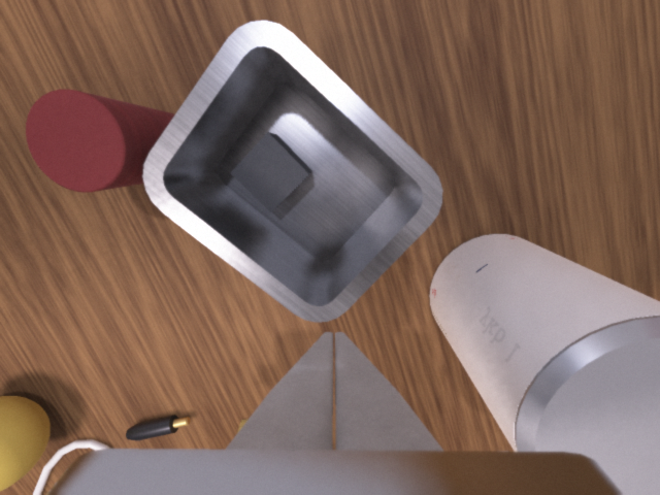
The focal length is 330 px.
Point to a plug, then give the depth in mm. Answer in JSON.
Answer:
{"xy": [156, 427], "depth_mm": 228}

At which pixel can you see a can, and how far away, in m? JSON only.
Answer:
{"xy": [557, 354], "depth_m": 0.101}

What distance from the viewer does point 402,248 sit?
0.439ft

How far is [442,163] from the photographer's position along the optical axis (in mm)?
187

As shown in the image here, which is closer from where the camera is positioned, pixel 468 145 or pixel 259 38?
pixel 259 38

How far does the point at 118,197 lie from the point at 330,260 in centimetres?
13.0

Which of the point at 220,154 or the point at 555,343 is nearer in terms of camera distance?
the point at 555,343

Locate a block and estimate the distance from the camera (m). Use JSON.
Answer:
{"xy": [271, 171], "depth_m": 0.160}

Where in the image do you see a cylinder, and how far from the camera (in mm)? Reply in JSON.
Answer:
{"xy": [92, 139], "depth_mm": 119}

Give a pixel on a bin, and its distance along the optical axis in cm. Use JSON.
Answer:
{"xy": [326, 209], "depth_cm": 19.2}

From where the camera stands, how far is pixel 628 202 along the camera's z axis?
0.192 meters

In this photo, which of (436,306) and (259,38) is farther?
(436,306)

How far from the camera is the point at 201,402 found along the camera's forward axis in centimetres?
23.5

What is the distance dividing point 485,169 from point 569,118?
50 millimetres

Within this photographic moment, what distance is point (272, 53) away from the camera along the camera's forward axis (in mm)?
121

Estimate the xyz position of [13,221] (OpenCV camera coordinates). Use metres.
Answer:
(-0.190, -0.016, 0.200)

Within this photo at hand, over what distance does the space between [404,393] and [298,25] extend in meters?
0.233

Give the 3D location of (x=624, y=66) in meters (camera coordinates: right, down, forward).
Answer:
(0.153, -0.094, 0.173)

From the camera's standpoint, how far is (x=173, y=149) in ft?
0.408

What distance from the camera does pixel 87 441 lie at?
0.791 ft

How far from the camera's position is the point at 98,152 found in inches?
4.74

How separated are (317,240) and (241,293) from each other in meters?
0.060
